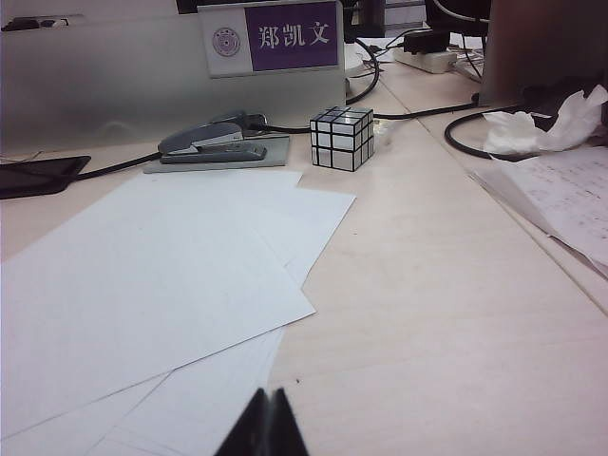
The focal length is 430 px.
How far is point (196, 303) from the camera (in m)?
0.331
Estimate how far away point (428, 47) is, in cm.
83.8
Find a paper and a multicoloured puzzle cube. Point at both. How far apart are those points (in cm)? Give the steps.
Paper: pixel (163, 242), depth ≈ 40.6 cm
Multicoloured puzzle cube: pixel (340, 130), depth ≈ 48.3 cm
Gap across the image ≈ 21.1 cm
Depth gap = 48.3 - 40.6 = 7.7 cm
Distance = √(gap across the image² + depth gap²) = √(21.1² + 7.7²) = 22.5 cm
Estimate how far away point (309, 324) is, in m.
0.303
